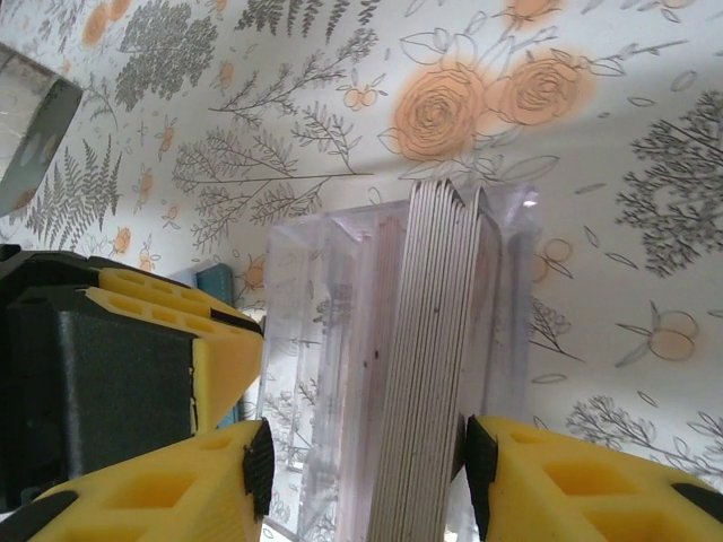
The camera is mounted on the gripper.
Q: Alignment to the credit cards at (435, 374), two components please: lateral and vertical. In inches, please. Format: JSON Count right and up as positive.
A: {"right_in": 0.6, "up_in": 0.3}
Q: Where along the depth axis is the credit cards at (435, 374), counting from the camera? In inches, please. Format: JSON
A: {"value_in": 3.9}
